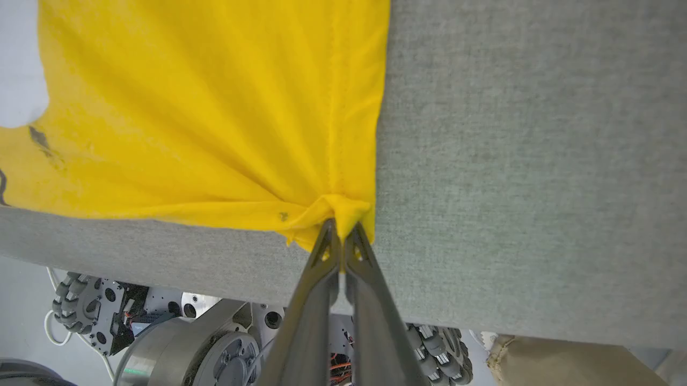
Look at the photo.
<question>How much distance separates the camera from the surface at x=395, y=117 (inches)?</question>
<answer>Somewhere near 3.7 in.</answer>
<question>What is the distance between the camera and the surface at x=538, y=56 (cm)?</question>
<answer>Approximately 7.5 cm.</answer>
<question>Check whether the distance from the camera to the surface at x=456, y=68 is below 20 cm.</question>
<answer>yes</answer>
